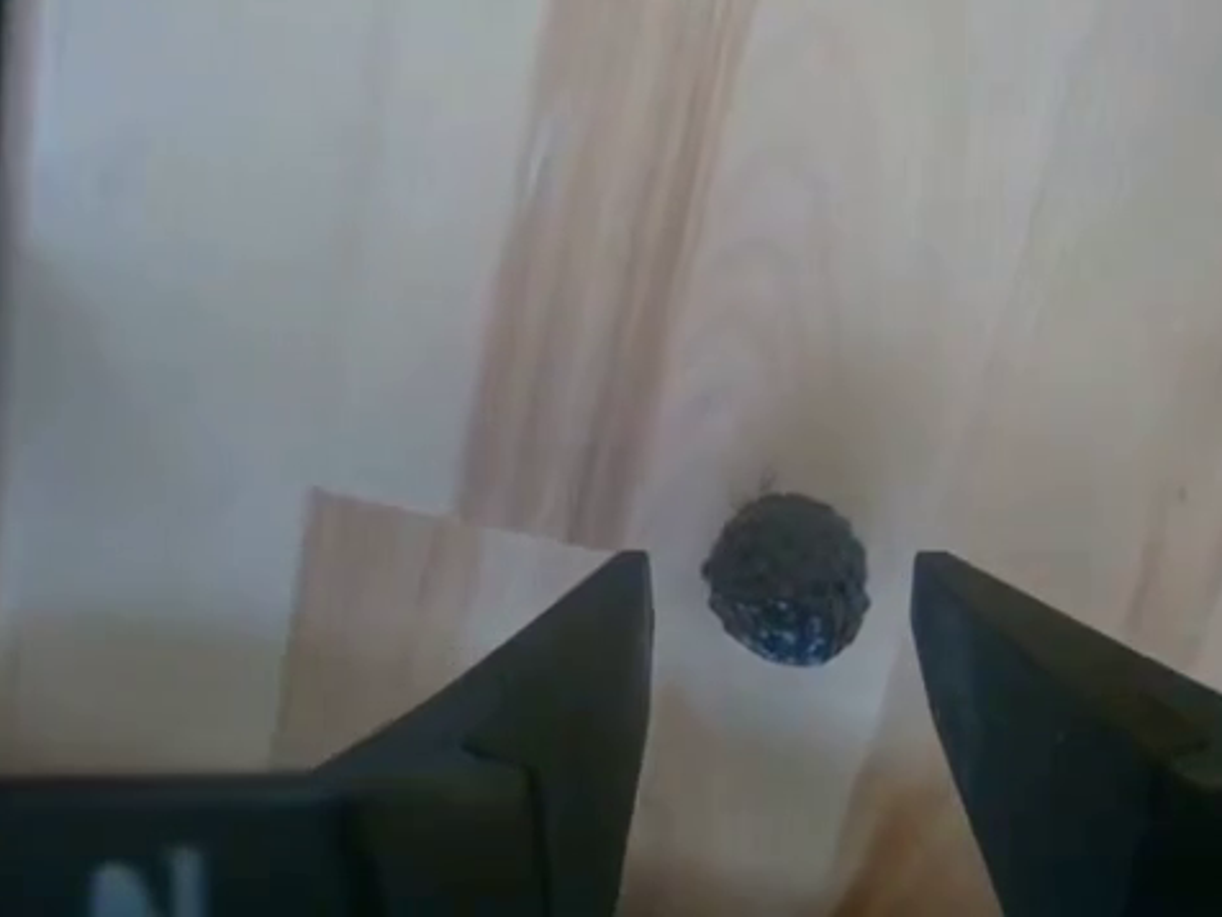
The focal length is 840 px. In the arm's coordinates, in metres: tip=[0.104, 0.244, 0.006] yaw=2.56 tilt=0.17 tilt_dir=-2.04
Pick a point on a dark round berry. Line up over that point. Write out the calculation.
Dark round berry: pixel (789, 581)
Going straight down, the gripper lands at: (799, 590)
Offset right in the picture ≈ -0.001 m
Offset up in the picture ≈ 0.000 m
Picture right, in the arm's axes = (cos(yaw), sin(yaw)) = (cos(2.56), sin(2.56)) = (-0.836, 0.549)
Picture up, in the arm's axes = (-sin(yaw), cos(yaw)) = (-0.549, -0.836)
Move = offset right · picture right + offset up · picture up = -0.001 · (-0.836, 0.549) + 0.000 · (-0.549, -0.836) = (0.001, -0.001) m
Target = tip + move = (0.104, 0.244) + (0.001, -0.001) = (0.105, 0.243) m
Distance to move = √(0.001² + (-0.001)²) = 0.001 m
Already lined up (within 0.02 m)? 0.001 < 0.02, so yes
